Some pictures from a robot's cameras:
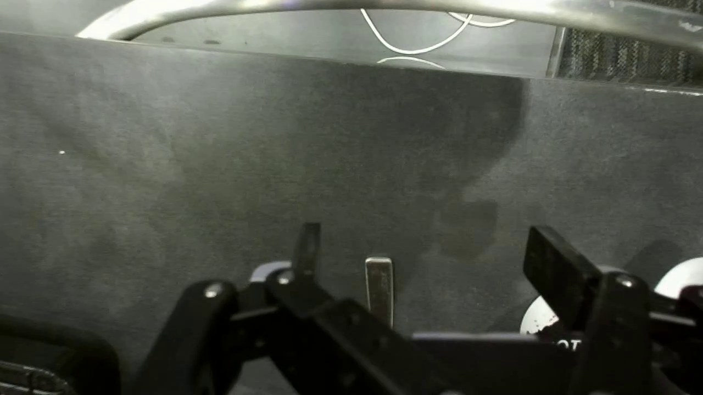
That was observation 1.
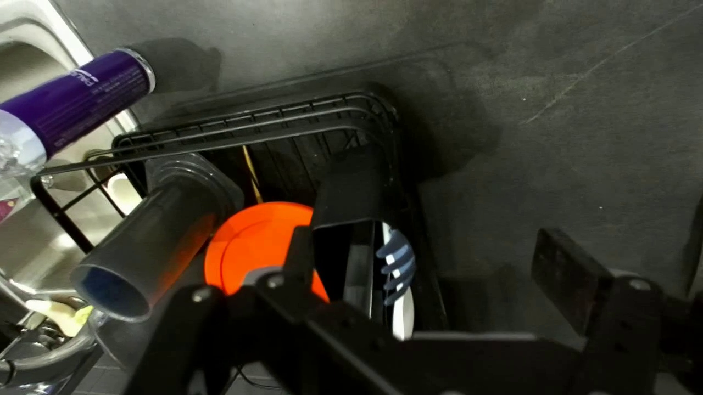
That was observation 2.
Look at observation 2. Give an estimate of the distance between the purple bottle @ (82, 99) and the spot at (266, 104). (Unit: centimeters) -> Around 14.0 cm.
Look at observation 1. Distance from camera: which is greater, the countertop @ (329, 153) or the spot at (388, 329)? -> The countertop @ (329, 153).
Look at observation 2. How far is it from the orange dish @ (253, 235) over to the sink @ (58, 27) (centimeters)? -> Around 26.6 cm.
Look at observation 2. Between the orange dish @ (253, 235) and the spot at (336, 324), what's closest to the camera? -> The spot at (336, 324).
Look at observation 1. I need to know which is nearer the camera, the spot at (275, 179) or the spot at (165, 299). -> The spot at (275, 179).
